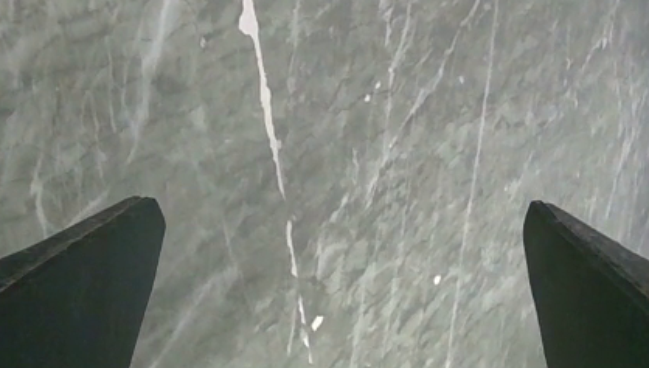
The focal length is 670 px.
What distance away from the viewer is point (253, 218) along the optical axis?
316mm

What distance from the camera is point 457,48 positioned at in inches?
16.32

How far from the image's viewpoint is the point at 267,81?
0.306m

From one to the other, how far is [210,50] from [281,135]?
5.8 centimetres

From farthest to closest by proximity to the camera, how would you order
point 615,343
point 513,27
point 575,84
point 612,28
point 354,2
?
point 612,28 > point 575,84 > point 513,27 > point 354,2 > point 615,343

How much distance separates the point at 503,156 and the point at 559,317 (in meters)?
0.372

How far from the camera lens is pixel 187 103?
277 mm

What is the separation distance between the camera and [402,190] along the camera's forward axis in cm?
39.7

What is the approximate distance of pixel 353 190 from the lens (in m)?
0.364

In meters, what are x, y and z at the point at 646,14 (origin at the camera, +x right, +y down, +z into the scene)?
(0.333, -0.174, 0.659)

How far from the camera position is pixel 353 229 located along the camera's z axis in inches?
14.54

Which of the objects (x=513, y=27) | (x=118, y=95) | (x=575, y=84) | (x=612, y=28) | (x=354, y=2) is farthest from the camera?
(x=612, y=28)

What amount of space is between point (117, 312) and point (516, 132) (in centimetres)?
40.8

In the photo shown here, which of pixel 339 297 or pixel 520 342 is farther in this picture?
pixel 520 342

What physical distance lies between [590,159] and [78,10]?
0.498 meters

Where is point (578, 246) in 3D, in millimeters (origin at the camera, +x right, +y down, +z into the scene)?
(43, 10, 110)

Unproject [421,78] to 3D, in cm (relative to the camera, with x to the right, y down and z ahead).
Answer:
(5.8, -6.3, 39.2)

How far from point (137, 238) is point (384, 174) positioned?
9.94 inches

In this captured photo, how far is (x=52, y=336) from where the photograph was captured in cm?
10.4

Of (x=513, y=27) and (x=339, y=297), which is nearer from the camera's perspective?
(x=339, y=297)

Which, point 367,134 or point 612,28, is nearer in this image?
point 367,134

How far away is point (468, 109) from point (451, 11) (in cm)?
6.8

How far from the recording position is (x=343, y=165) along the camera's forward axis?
1.164ft
